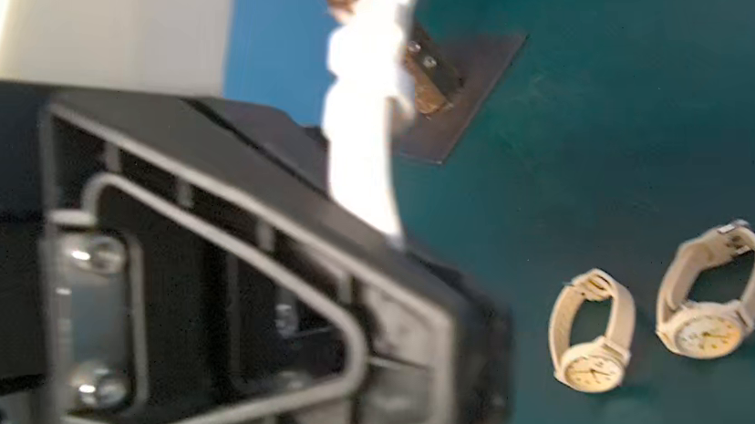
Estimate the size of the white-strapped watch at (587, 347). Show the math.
Real span ≈ 7.2 cm
Edge pixels: (582, 391), (599, 268)
Span in the image = sqrt((599 - 582)^2 + (391 - 268)^2) = 124 px
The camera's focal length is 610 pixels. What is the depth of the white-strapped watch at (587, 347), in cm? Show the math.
Distance = focal length * real span / span in the image = 610 * 7.2 / 124 = 35.4 cm
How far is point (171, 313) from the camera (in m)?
0.107
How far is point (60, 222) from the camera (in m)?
0.104
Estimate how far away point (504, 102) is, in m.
0.559
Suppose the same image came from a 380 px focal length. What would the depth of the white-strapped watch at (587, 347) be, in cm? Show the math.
Distance = focal length * real span / span in the image = 380 * 7.2 / 124 = 22.1 cm
